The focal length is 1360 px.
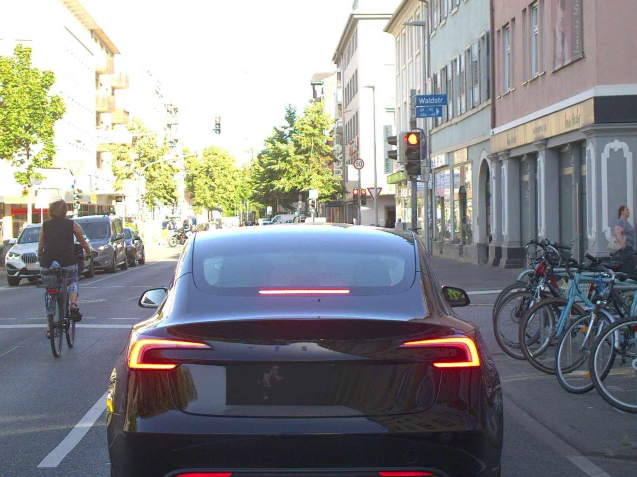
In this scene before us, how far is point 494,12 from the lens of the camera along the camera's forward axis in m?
41.9

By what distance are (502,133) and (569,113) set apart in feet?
29.4

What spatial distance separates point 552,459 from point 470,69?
38.7 m

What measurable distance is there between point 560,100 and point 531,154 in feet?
13.4

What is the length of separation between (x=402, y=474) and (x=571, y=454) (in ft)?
11.2

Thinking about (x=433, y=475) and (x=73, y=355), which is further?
(x=73, y=355)

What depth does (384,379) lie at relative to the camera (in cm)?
576

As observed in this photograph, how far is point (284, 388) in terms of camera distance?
18.8 feet

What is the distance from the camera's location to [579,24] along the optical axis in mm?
29613

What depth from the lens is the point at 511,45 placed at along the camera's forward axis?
1535 inches

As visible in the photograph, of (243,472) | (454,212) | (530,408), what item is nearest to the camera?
(243,472)

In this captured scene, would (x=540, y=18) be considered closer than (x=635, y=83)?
No

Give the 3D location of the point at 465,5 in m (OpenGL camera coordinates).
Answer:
(5.17, 8.14, -47.95)

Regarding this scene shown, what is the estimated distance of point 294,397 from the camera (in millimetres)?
5765

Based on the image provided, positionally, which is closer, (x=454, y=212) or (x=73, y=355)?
(x=73, y=355)

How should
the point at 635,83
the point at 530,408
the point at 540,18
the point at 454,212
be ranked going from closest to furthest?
the point at 530,408, the point at 635,83, the point at 540,18, the point at 454,212

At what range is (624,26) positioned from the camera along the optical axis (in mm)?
27197

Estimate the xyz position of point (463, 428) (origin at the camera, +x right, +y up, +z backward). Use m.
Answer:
(0.60, -0.78, -5.67)

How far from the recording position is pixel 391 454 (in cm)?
569

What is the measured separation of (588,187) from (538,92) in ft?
17.4

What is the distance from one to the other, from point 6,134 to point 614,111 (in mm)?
31595

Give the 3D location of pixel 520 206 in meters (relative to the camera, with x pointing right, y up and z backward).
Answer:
(5.51, 0.87, -37.36)

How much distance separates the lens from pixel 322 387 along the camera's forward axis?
5761mm
